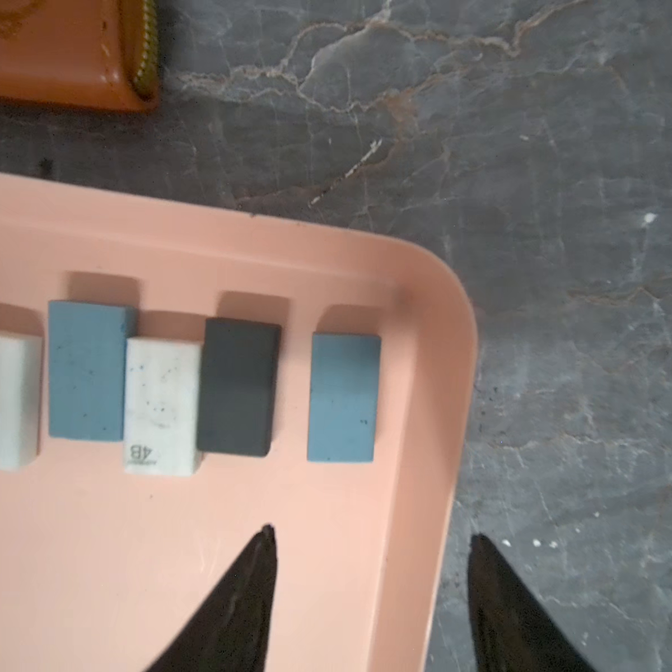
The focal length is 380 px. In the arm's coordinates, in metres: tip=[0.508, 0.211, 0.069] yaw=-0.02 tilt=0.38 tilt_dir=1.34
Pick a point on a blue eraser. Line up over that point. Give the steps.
Blue eraser: pixel (343, 398)
Spot straight below the gripper: (369, 467)
Offset right in the picture ≈ -0.010 m
Offset up in the picture ≈ 0.026 m
Picture right, in the arm's axes = (cos(yaw), sin(yaw)) = (cos(-0.02), sin(-0.02)) = (1.000, -0.020)
Picture up, in the arm's axes = (-sin(yaw), cos(yaw)) = (0.020, 1.000)
Move = offset right · picture right + offset up · picture up = -0.010 · (1.000, -0.020) + 0.026 · (0.020, 1.000) = (-0.009, 0.026) m
Goal = tip + move = (0.508, 0.211) + (-0.009, 0.026) = (0.499, 0.237) m
Distance to move = √((-0.009)² + 0.026²) = 0.028 m
Lined up before the move (within 0.02 m)? 0.028 ≥ 0.02, so no
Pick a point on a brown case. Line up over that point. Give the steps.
Brown case: pixel (4, 51)
Spot straight below the gripper: (369, 467)
Offset right in the picture ≈ -0.101 m
Offset up in the picture ≈ 0.122 m
Picture right, in the arm's axes = (cos(yaw), sin(yaw)) = (cos(-0.02), sin(-0.02)) = (1.000, -0.020)
Picture up, in the arm's axes = (-sin(yaw), cos(yaw)) = (0.020, 1.000)
Move = offset right · picture right + offset up · picture up = -0.101 · (1.000, -0.020) + 0.122 · (0.020, 1.000) = (-0.099, 0.124) m
Goal = tip + move = (0.508, 0.211) + (-0.099, 0.124) = (0.409, 0.335) m
Distance to move = √((-0.099)² + 0.124²) = 0.159 m
Lined up before the move (within 0.02 m)? 0.159 ≥ 0.02, so no
